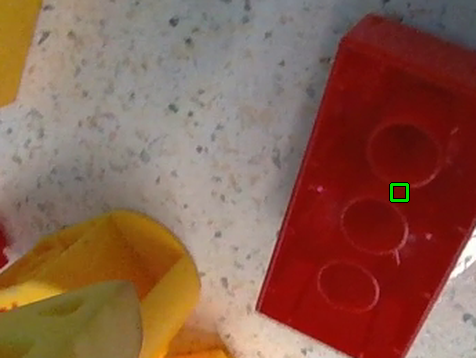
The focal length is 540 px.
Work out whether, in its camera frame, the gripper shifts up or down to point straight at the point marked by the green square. up
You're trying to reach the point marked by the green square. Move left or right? right
